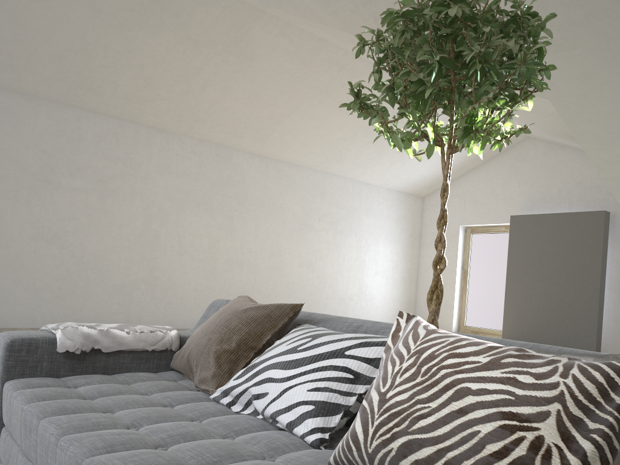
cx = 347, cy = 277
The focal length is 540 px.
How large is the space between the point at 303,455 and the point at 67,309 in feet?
21.5

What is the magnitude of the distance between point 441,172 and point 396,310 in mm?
2844

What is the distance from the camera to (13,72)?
19.7 ft

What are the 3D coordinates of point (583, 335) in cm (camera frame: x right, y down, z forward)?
(363, 90, 826)

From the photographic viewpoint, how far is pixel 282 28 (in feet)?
20.0

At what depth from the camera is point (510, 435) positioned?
0.83 meters

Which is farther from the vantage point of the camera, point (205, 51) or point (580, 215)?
point (580, 215)

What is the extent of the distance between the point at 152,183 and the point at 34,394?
20.8 feet

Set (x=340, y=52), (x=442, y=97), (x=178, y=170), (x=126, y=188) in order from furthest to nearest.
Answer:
(x=178, y=170) → (x=126, y=188) → (x=340, y=52) → (x=442, y=97)

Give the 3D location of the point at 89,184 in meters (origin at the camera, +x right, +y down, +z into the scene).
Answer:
(-3.30, -1.19, 6.87)

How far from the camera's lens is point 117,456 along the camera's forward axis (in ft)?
3.55

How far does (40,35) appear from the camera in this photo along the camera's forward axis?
18.3 ft

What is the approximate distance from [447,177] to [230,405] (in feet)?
3.78

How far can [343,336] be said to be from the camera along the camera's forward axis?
1.50m

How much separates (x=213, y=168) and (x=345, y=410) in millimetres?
7245

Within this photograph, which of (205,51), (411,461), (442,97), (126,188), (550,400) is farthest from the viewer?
(126,188)

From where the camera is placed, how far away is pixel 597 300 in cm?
814

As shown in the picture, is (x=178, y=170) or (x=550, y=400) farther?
(x=178, y=170)

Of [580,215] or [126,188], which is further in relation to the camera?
[580,215]

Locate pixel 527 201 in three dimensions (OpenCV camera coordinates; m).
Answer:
(3.18, -1.33, 9.46)

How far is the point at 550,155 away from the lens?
920 cm

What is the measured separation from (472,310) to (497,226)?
5.51 ft

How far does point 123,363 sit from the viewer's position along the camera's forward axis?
6.56ft
